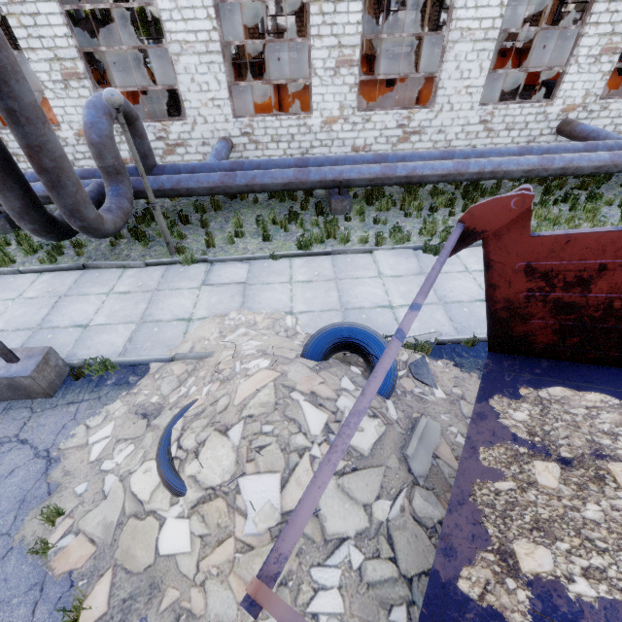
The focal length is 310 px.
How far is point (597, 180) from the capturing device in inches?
399

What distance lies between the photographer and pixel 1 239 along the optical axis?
8383 millimetres

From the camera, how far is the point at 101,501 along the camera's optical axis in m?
3.74

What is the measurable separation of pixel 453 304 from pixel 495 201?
3.96 m

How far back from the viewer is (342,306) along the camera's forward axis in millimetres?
6262

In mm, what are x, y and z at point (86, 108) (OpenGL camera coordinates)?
(-4890, 4423, -6789)

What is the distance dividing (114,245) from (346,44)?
956 cm

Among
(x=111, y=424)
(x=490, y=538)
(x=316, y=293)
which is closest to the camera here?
(x=490, y=538)

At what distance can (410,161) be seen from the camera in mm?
9344

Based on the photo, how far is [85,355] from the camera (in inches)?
215

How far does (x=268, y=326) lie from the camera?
5.84 meters

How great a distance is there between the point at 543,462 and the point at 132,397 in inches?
202

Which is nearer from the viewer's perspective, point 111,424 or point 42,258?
point 111,424

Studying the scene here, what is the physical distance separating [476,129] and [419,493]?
13.4 metres

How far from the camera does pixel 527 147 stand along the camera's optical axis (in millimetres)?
9406

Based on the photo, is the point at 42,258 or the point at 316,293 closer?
the point at 316,293

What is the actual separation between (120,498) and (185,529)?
1030 mm

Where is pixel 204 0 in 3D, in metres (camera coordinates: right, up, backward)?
(-3.15, 9.20, -9.21)

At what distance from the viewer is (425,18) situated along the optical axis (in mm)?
23219

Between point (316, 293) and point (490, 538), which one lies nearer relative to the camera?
point (490, 538)

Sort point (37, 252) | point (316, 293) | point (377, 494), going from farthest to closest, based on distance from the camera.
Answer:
point (37, 252), point (316, 293), point (377, 494)

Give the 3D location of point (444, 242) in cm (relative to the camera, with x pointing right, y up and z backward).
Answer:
(329, 169, -767)

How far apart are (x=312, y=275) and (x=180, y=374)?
11.4ft
